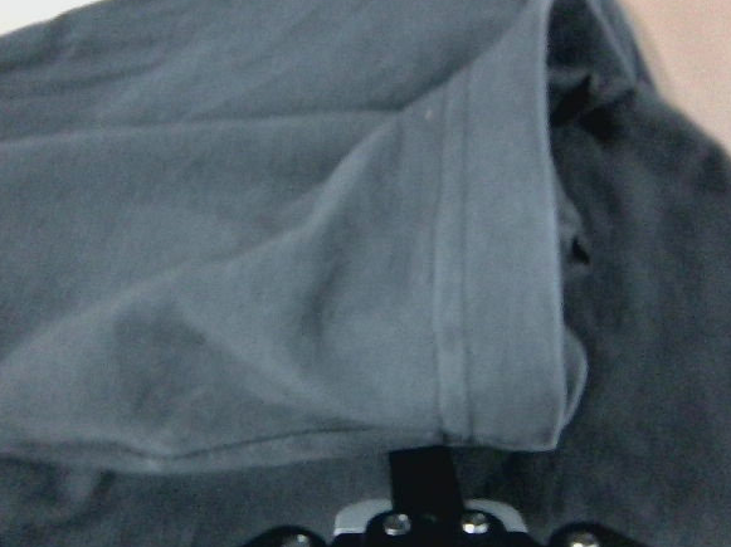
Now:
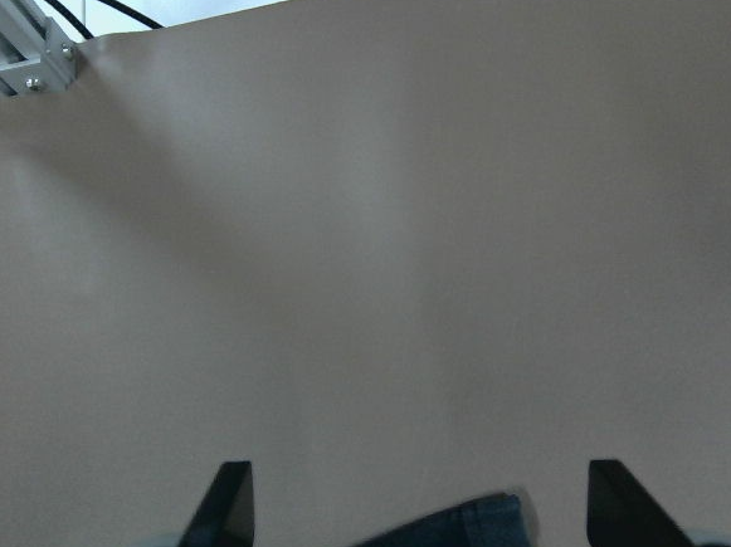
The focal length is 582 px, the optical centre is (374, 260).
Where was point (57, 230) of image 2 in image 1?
out of view
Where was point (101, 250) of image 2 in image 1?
out of view
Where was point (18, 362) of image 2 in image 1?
out of view
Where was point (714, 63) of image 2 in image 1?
out of view
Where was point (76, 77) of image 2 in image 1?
out of view
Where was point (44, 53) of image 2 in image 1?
out of view
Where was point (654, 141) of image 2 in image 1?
out of view
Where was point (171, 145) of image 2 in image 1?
out of view
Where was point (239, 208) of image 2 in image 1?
out of view
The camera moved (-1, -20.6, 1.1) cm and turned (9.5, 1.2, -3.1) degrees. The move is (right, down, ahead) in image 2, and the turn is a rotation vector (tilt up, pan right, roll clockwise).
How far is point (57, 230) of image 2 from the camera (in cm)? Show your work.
Same point in image 1: out of view, so can't triangulate
Estimated depth: about 32.5 cm
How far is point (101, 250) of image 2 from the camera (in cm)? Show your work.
Same point in image 1: out of view, so can't triangulate
Estimated depth: about 31.5 cm
